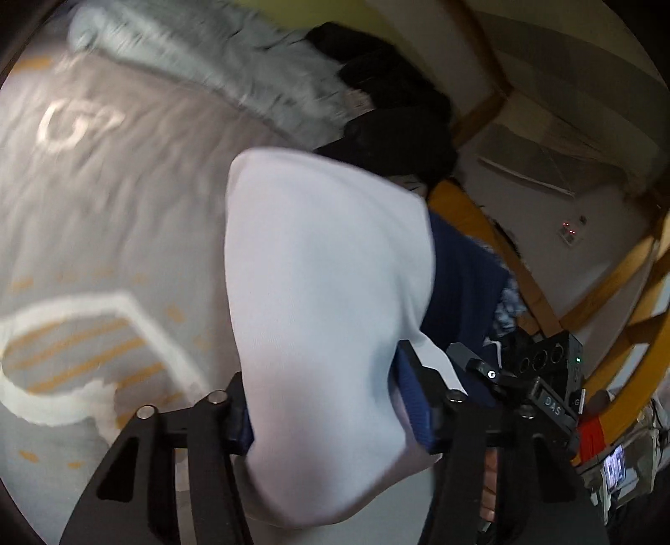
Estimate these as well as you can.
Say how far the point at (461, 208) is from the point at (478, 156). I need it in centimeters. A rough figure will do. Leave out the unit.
51

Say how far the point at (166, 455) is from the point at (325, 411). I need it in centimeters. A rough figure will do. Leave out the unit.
6

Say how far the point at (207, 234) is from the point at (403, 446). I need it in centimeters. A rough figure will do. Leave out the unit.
20

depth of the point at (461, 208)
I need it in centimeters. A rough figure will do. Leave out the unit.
82

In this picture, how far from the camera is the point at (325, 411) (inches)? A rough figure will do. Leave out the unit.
3

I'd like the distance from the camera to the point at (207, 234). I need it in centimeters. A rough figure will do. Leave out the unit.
20

